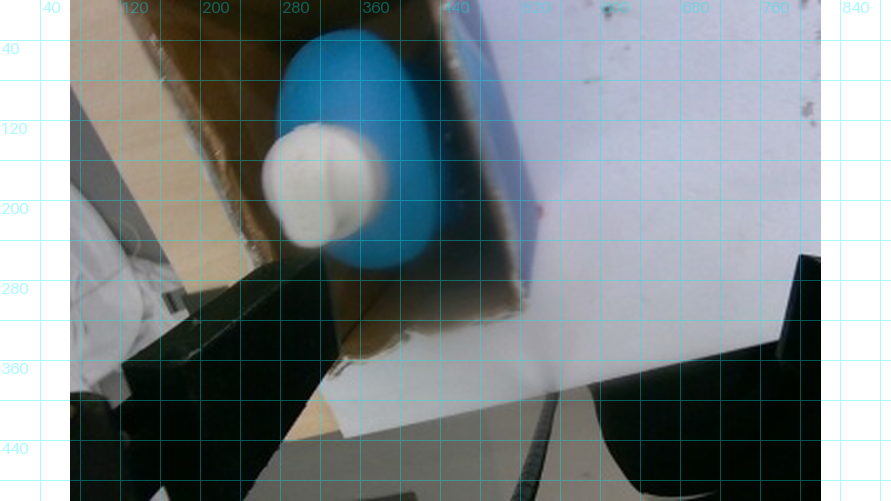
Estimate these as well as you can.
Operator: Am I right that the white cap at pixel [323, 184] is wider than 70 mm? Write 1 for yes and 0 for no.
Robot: 0
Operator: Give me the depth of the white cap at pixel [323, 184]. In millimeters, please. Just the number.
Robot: 120
